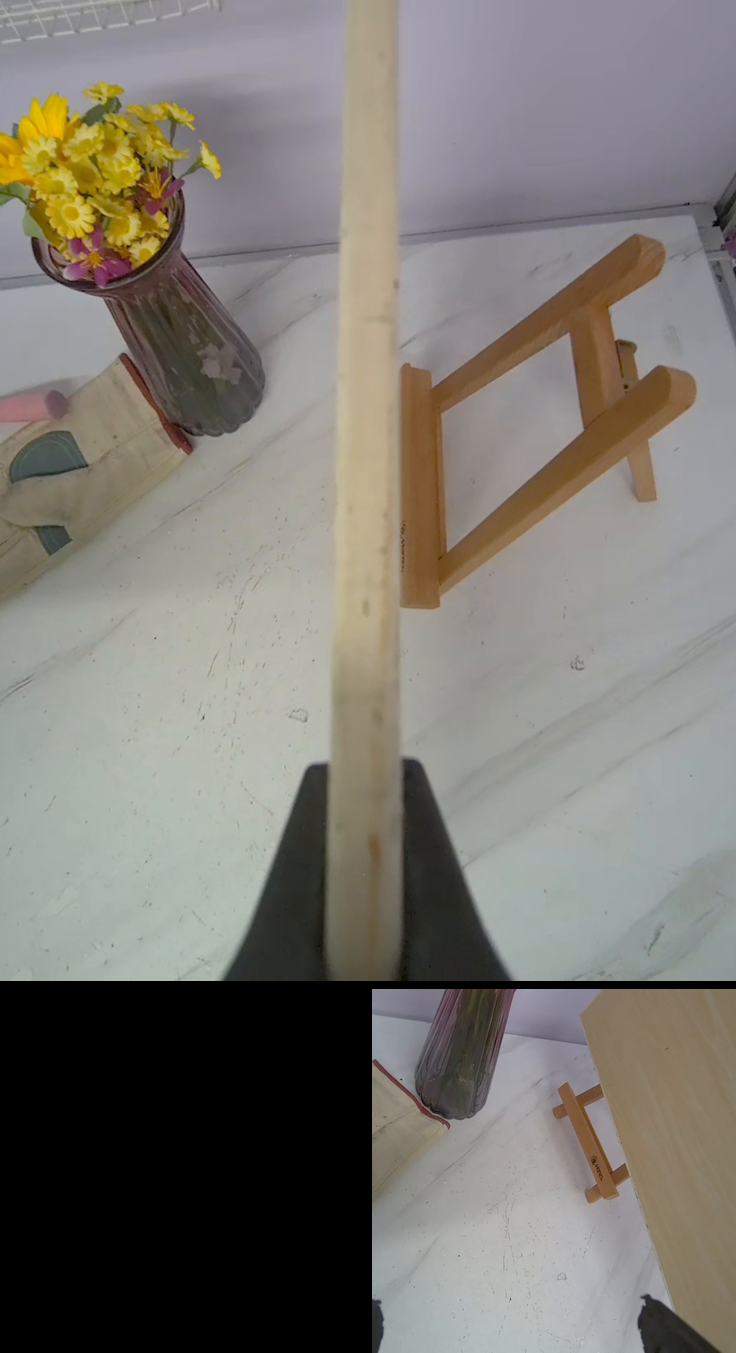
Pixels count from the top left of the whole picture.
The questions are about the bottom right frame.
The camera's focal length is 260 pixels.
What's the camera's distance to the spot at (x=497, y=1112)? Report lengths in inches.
16.1 in
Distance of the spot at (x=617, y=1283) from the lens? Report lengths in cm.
39.2 cm
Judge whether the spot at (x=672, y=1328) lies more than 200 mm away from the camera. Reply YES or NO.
NO
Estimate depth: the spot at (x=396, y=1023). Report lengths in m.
0.372 m
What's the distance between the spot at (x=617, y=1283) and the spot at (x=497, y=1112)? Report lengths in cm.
30.0 cm
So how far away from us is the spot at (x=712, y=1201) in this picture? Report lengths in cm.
26.7 cm
